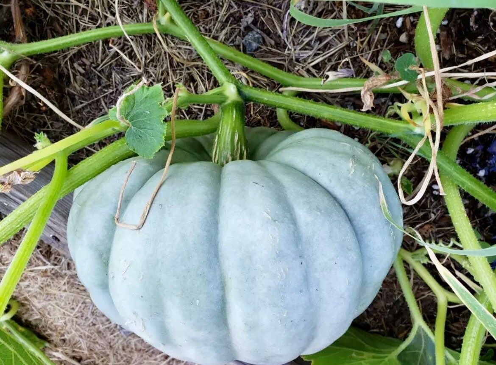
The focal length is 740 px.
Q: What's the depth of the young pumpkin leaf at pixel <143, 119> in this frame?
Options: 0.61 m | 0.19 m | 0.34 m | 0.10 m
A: 0.61 m
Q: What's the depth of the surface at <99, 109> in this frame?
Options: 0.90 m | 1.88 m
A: 0.90 m
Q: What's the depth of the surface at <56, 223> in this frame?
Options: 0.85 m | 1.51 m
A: 0.85 m
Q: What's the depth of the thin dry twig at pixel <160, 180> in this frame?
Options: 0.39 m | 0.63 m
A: 0.63 m
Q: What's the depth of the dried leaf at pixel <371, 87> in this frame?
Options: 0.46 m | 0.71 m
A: 0.71 m
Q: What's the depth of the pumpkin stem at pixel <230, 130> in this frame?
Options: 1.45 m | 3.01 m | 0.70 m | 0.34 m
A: 0.70 m
